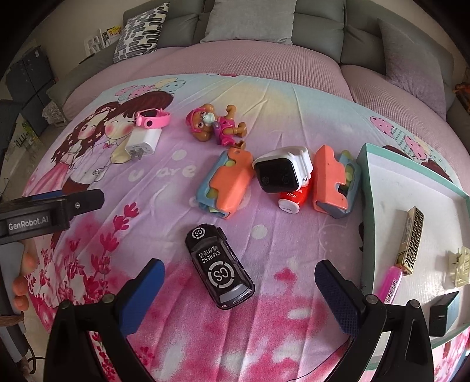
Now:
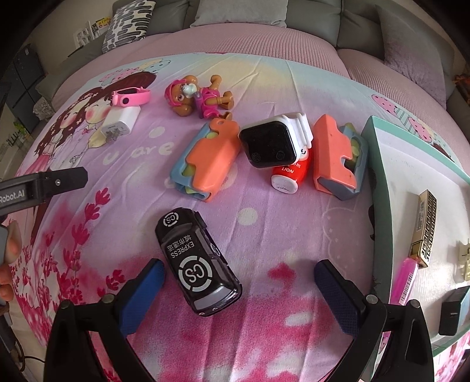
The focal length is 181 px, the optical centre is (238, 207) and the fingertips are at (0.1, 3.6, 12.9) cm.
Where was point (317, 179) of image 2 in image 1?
[315, 202]
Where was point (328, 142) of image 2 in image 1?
[325, 171]
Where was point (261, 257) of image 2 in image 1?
[269, 263]
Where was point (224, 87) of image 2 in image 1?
[238, 115]
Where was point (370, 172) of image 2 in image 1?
[362, 194]
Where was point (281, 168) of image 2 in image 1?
[287, 193]
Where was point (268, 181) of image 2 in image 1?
[276, 203]
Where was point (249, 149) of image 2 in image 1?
[260, 174]
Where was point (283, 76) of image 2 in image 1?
[289, 103]
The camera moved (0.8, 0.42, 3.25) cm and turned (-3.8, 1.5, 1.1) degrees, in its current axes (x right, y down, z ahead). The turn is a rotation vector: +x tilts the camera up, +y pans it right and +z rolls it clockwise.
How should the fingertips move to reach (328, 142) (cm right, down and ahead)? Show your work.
Same point in image 1: (325, 171)
Lens distortion: too large to triangulate
Depth by eye ≈ 12.0 cm
Right of the camera ≈ 6.9 cm
Down from the camera ≈ -5.0 cm
From the fingertips = (right, down, depth) - fingertips = (6.9, -5.0, 12.0) - (0.1, 3.6, 12.9) = (6.8, -8.6, -0.9) cm
Between the fingers? no
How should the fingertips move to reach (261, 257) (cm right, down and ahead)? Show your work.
Same point in image 1: (269, 263)
Lens distortion: small
With the camera's turn undone = (269, 263) rotated by (3.8, -1.5, -1.1) degrees = (265, 249)
Parallax in y = 249 - 257 = -8 px, too small to triangulate
Depth by eye ≈ 11.3 cm
Right of the camera = (x - centre x) * depth / focal length = (261 - 238) * 11.3 / 181 = 1.4 cm
Down from the camera = (y - centre y) * depth / focal length = (257 - 207) * 11.3 / 181 = 3.1 cm
From the fingertips = (right, down, depth) - fingertips = (1.4, 3.1, 11.3) - (0.1, 3.6, 12.9) = (1.3, -0.5, -1.6) cm
Between the fingers? yes
